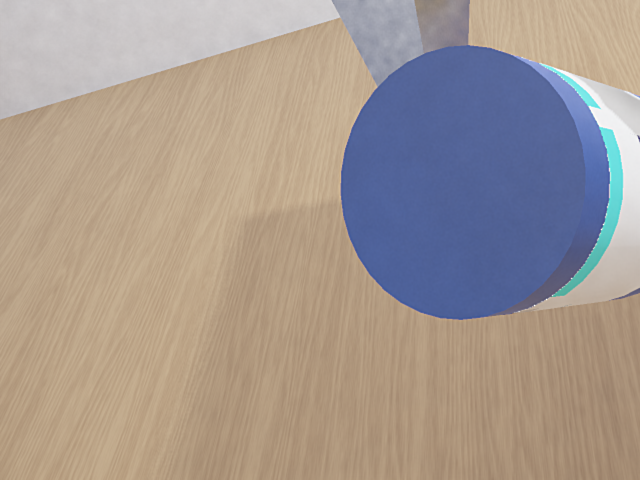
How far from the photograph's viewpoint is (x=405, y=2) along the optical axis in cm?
31.8

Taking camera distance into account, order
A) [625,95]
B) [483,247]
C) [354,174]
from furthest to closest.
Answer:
[625,95] > [354,174] > [483,247]

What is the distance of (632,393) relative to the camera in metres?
1.751

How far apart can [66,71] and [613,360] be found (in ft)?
7.734

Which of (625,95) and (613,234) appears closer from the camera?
(613,234)

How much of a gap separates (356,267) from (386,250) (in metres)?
2.029

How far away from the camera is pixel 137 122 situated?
10.875ft

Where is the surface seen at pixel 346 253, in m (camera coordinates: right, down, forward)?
(0.057, 0.029, 2.349)

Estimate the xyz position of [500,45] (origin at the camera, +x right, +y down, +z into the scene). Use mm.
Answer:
(505, -544, 3040)

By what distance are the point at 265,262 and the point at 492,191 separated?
217.1 centimetres

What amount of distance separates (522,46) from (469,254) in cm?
284.2

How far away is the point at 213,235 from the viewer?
2583 mm

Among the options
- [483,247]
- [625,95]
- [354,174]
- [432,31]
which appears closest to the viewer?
[483,247]

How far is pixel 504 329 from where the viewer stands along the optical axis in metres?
1.979

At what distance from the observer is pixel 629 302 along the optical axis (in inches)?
76.54

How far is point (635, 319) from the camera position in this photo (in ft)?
6.236

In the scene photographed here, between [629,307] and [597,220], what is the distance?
176.1cm

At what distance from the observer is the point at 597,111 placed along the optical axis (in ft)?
0.833

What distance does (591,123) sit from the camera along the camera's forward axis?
0.806 feet

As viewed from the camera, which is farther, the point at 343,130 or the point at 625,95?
the point at 343,130

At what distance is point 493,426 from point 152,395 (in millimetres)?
695

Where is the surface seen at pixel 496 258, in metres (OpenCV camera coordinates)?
(0.040, 0.004, 0.248)
